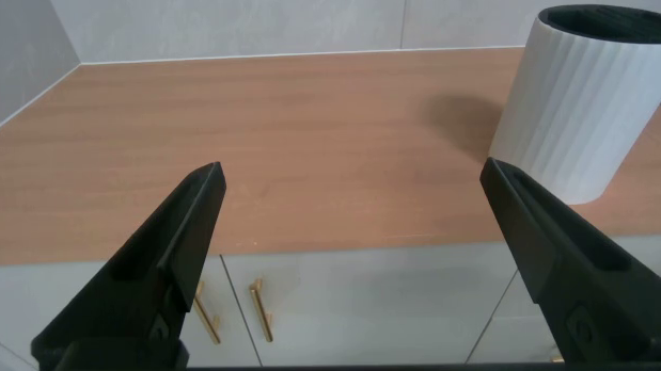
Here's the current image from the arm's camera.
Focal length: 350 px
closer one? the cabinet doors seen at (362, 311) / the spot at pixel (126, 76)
cabinet doors seen at (362, 311)
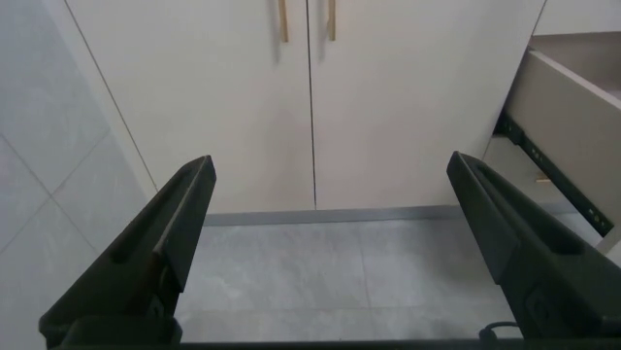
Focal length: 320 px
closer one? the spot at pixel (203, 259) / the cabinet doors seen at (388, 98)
cabinet doors seen at (388, 98)
